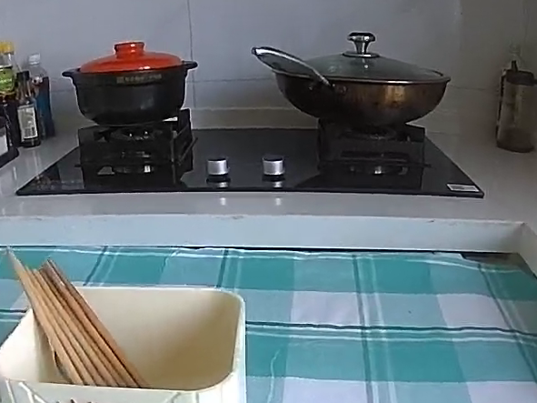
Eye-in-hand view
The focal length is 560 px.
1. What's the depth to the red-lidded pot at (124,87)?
About 91.2 cm
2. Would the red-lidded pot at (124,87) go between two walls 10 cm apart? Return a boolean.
False
